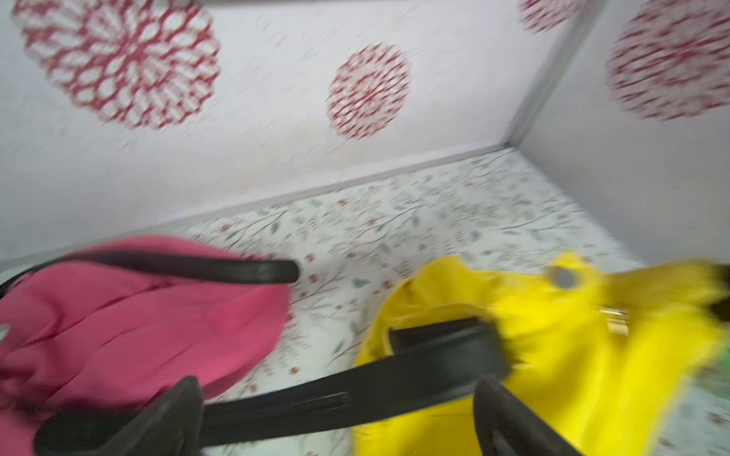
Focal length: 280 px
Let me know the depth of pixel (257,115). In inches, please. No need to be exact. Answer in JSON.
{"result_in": 18}
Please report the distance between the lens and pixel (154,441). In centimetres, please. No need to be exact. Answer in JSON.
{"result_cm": 7}
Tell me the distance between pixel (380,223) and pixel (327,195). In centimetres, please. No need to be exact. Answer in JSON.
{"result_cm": 12}
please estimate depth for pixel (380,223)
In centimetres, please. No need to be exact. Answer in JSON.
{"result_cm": 56}
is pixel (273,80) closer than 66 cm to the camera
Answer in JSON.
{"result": true}
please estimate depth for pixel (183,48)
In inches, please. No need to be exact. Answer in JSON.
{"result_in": 14}
